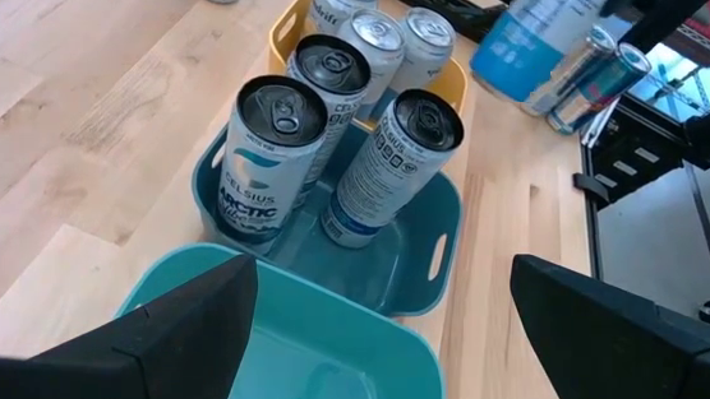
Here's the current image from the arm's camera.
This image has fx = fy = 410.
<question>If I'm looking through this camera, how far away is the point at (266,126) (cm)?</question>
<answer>The point at (266,126) sits about 23.3 cm away.</answer>
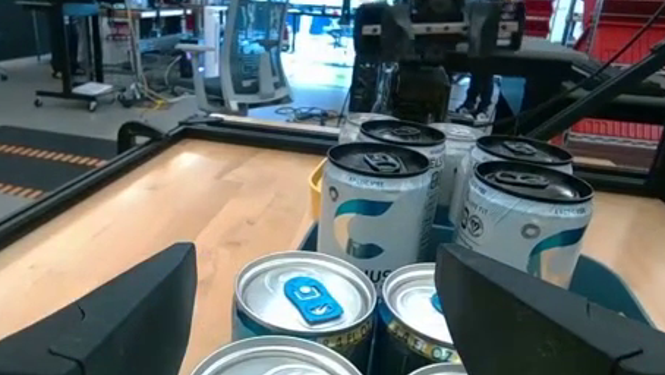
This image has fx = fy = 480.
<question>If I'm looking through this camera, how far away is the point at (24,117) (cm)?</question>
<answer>The point at (24,117) sits about 349.1 cm away.</answer>
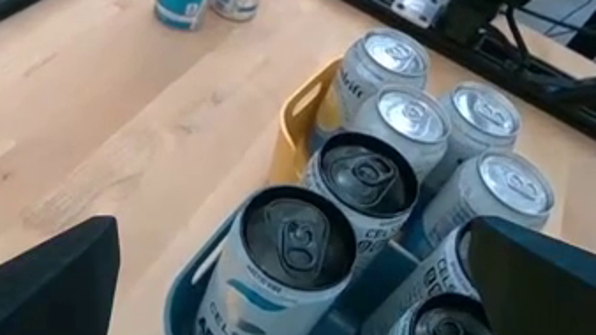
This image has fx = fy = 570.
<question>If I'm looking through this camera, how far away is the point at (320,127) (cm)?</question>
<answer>The point at (320,127) sits about 47.2 cm away.</answer>
